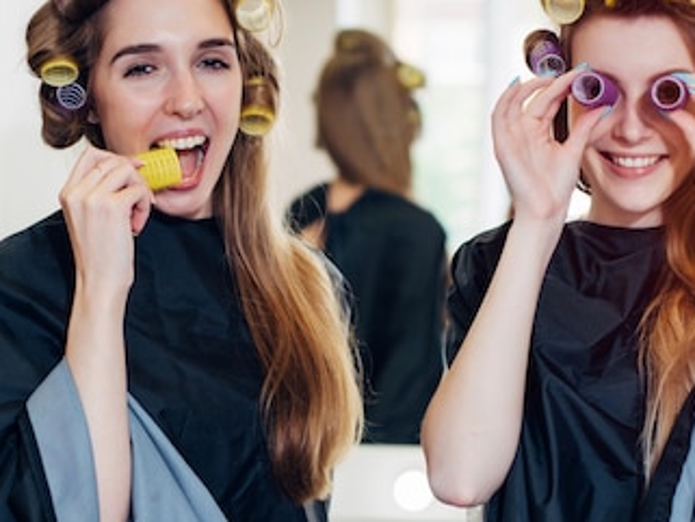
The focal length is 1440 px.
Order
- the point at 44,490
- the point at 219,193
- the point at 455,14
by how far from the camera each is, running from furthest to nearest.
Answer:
the point at 455,14 > the point at 219,193 > the point at 44,490

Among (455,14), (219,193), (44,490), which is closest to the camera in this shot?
(44,490)

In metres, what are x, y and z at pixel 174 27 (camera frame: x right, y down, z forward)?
(-0.18, -0.24, 1.50)

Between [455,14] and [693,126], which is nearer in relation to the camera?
[693,126]

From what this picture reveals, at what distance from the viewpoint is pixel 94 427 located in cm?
138

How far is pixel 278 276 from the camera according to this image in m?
1.61

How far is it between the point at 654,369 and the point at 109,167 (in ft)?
1.86

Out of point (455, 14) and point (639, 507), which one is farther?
point (455, 14)

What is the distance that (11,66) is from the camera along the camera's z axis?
219cm

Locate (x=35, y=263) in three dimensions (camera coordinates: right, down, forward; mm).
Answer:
(-315, 2, 1473)

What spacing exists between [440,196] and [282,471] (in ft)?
2.28

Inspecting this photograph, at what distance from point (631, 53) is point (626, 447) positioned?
15.2 inches

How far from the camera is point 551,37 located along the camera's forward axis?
4.81 ft

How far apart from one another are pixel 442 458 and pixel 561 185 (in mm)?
286

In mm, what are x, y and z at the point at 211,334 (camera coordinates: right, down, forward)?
(-145, 78, 1541)

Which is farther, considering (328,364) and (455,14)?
(455,14)

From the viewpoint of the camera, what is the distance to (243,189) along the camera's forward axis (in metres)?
1.61

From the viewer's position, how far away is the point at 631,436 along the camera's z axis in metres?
1.40

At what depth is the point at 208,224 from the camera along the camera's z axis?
1.60 meters

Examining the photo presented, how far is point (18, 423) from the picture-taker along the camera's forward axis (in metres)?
1.39

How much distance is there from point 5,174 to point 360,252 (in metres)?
0.56

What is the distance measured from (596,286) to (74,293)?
53 centimetres

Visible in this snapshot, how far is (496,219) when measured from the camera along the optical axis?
6.91 ft
